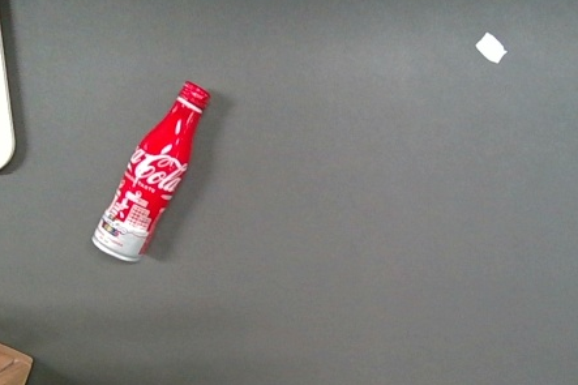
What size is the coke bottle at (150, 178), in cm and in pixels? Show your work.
Actual size ≈ 18.6 cm
Endpoints: (113, 254), (198, 85)
Size in pixels = √((198 - 113)² + (254 - 85)²) = 189 px
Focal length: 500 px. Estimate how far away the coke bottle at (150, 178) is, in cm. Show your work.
Depth = focal length · actual size / size in pixels = 500 · 18.6 / 189 = 49.2 cm
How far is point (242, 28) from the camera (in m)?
0.505
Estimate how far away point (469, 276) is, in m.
0.553
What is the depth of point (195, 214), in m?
0.542
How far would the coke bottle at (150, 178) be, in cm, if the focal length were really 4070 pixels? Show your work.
Depth = focal length · actual size / size in pixels = 4070 · 18.6 / 189 = 400.5 cm
